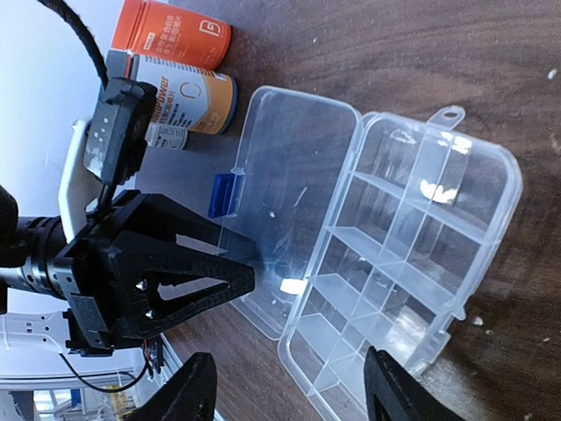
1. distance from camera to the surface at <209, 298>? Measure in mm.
159 millimetres
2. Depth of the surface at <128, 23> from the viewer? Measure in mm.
189 millimetres
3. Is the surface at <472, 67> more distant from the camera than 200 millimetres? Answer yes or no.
No
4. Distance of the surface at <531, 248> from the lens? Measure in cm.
7.3 centimetres
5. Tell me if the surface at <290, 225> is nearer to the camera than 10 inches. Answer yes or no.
Yes
